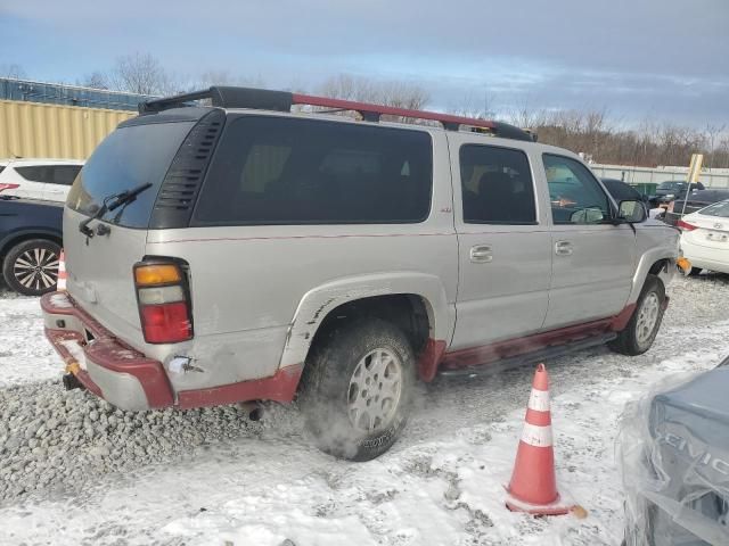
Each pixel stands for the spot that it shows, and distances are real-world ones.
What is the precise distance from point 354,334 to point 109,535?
1.50 metres

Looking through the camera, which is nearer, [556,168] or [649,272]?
[556,168]

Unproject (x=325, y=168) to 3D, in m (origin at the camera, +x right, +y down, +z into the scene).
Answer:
(-0.21, -0.55, 3.12)

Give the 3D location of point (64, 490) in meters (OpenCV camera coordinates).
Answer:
(-1.54, 1.12, 3.03)

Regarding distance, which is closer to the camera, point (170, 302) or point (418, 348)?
point (170, 302)

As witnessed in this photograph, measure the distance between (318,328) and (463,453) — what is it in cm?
121

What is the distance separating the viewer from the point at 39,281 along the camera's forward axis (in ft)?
23.6

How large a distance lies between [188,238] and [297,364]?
0.86 m

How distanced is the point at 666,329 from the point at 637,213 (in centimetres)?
253

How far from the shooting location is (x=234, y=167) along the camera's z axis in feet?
9.10

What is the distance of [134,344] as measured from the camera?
2779 millimetres

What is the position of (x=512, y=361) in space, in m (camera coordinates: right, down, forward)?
(1.03, 0.62, 4.14)

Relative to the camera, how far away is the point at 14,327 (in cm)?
580

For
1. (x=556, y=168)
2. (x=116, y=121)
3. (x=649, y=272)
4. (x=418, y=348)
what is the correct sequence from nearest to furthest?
(x=418, y=348) < (x=556, y=168) < (x=649, y=272) < (x=116, y=121)

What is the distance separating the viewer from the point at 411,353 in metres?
3.54

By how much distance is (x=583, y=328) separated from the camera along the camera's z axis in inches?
193

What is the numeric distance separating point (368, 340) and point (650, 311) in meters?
3.71

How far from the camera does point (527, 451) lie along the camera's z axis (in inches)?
117

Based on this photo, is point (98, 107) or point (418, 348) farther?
point (98, 107)

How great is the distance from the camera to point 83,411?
386 centimetres

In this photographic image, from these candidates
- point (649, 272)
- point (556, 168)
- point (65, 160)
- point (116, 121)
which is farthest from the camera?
point (116, 121)

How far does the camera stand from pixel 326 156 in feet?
10.3

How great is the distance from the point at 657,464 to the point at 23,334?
5.54 m
